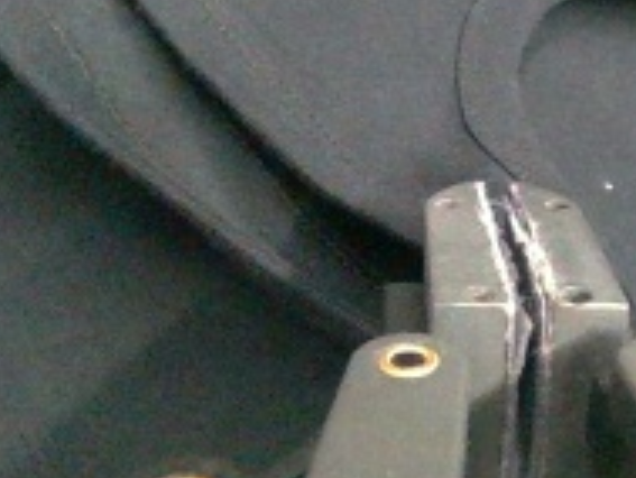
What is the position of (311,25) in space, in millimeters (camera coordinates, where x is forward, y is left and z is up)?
(165, 1, 48)

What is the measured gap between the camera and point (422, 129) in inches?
6.26

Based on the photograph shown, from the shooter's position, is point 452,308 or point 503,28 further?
point 503,28

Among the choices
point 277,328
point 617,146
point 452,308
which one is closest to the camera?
point 452,308

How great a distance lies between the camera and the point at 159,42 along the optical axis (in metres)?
0.146

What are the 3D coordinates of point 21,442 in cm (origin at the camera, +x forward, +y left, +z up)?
(13.1, 4.8, -3.3)

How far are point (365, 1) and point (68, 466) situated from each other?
11.5 centimetres

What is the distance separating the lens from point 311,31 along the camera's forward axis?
0.165 m

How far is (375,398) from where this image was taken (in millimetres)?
67

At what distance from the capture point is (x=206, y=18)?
0.152 metres

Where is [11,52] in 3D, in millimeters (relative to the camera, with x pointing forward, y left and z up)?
(127, 49, 31)

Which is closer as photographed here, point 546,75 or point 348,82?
point 348,82

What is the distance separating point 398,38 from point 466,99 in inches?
0.85

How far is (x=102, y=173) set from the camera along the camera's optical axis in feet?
0.455

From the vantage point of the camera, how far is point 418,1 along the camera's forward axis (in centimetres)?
17.5

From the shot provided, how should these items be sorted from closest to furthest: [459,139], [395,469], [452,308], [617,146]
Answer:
[395,469]
[452,308]
[459,139]
[617,146]

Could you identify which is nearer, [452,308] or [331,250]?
[452,308]

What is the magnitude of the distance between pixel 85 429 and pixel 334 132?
7.0cm

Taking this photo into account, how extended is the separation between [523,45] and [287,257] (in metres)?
0.090

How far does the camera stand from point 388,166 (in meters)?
0.147

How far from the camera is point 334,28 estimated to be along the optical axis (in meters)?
0.166

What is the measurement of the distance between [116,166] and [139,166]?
0.016 metres

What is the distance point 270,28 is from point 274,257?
0.060 meters
